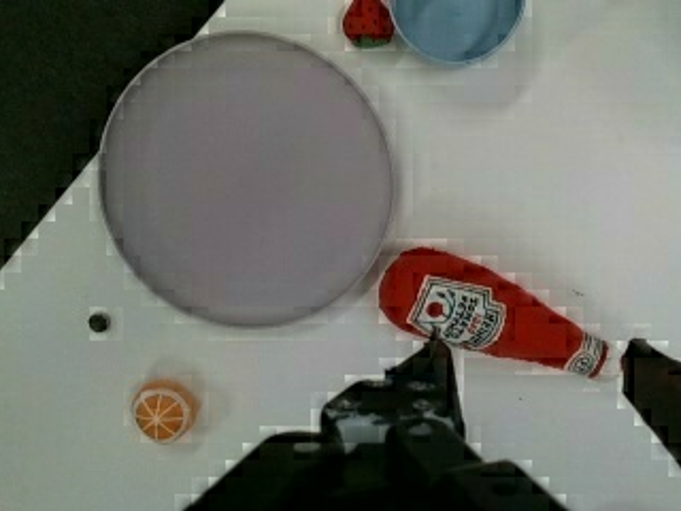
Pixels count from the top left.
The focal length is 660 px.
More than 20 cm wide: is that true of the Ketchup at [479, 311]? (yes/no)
No
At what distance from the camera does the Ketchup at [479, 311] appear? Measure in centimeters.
About 53.1 cm
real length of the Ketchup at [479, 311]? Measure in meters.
About 0.200 m
